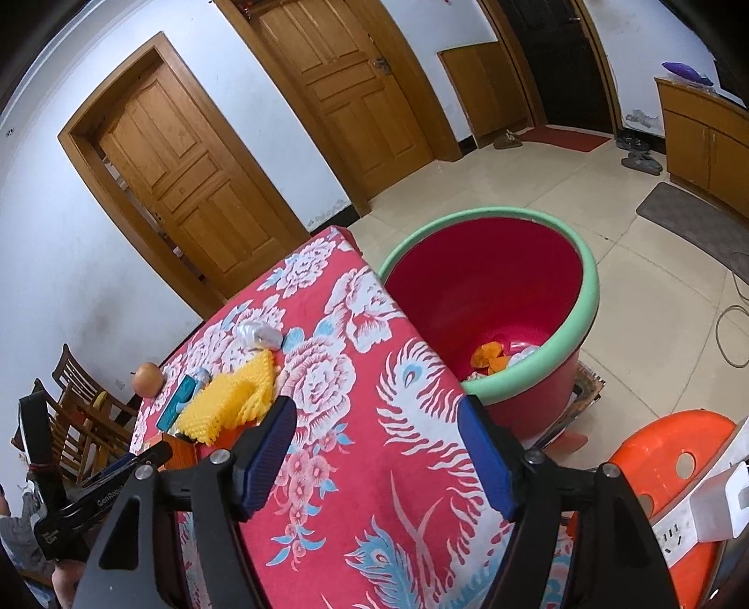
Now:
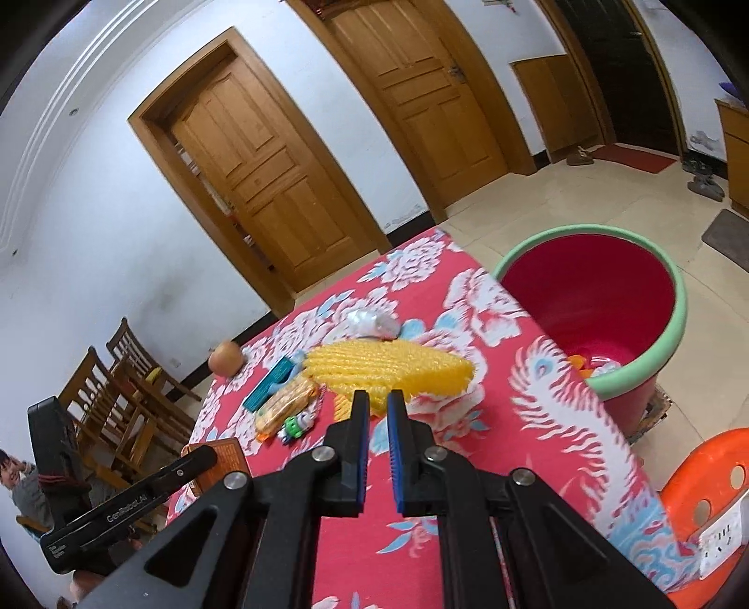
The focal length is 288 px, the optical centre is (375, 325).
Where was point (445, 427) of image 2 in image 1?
[314, 441]
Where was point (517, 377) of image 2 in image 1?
[384, 386]
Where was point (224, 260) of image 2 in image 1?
[154, 274]
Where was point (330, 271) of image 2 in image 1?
[258, 274]
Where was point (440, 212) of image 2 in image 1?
[363, 205]
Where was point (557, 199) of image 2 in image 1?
[482, 183]
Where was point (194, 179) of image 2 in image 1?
[121, 193]
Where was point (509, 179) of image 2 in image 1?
[434, 166]
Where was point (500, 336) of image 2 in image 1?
[371, 341]
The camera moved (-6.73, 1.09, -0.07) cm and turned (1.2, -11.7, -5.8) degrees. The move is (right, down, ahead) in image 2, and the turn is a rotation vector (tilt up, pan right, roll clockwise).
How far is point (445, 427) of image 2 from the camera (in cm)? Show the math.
In image 1: (314, 441)
Lens distortion: too large to triangulate
Estimated depth ≈ 20.8 cm
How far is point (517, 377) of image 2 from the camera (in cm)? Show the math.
In image 1: (384, 386)
Lens distortion: too large to triangulate
Estimated depth ≈ 20.4 cm
